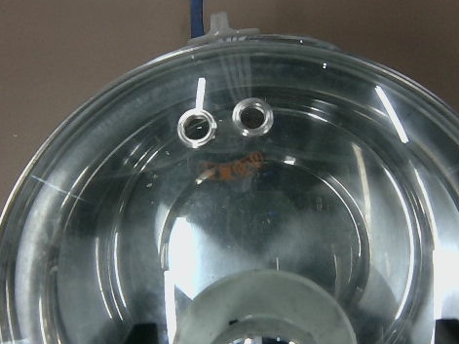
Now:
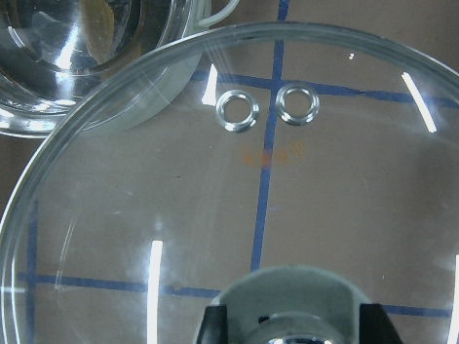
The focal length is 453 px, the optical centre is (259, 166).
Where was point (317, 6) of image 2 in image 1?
out of view
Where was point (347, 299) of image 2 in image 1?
moved
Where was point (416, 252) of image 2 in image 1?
out of view
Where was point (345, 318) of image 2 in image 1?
moved
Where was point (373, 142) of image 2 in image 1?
out of view
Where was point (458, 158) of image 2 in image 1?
out of view
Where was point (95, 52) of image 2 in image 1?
hidden
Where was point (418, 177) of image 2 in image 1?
out of view
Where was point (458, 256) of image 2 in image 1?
out of view
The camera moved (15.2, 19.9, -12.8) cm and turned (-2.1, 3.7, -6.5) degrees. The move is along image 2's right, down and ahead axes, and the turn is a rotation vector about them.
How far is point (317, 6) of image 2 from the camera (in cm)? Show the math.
Same point in image 1: out of view, so can't triangulate
Estimated depth ≈ 47.2 cm
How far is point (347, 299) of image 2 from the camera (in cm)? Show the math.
Same point in image 1: it moved, so can't triangulate
Estimated depth ≈ 15.1 cm
